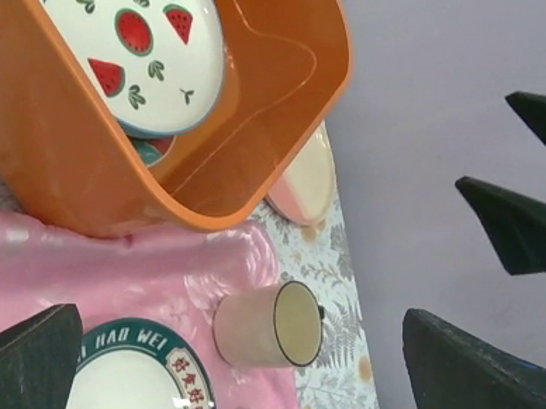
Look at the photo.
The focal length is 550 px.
Is point column 242, row 286 more remote from the camera than point column 439, row 103? Write 1 for yes and 0 for no.

0

Is point column 127, row 76 more remote from the camera than point column 442, row 115? Write 1 for yes and 0 for no.

0

Is point column 230, row 325 more remote from the camera than point column 498, row 228? Write 1 for yes and 0 for no.

1

Tell me the distance from the viewpoint to point column 266, row 290.

roughly 56.4 centimeters

If you stretched a string from point column 442, row 115 straight to point column 266, row 290, how long would it be?

roughly 43.8 centimeters

How far would I have to move to get from point column 127, row 76 to point column 242, row 286 in a straight line?

roughly 26.9 centimeters

